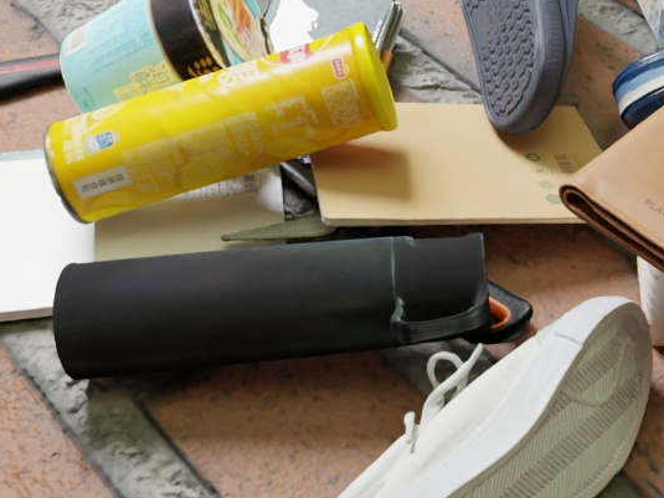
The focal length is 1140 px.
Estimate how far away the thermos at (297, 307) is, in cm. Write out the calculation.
Edges: (51, 323), (488, 282)
True size parallel to the image plane ≈ 24.9 cm
Size in pixels = √((488 - 51)² + (323 - 282)²) = 439 px
Distance = focal length · true size / size in pixels = 1140 · 24.9 / 439 = 64.7 cm
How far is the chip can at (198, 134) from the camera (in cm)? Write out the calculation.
Edges: (50, 177), (386, 73)
True size parallel to the image plane ≈ 22.3 cm
Size in pixels = √((386 - 50)² + (177 - 73)²) = 352 px
Distance = focal length · true size / size in pixels = 1140 · 22.3 / 352 = 72.2 cm
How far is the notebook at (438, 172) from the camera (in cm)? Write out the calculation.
Edges: (311, 155), (597, 155)
True size parallel to the image plane ≈ 19.4 cm
Size in pixels = 597 - 311 = 286 px
Distance = focal length · true size / size in pixels = 1140 · 19.4 / 286 = 77.3 cm
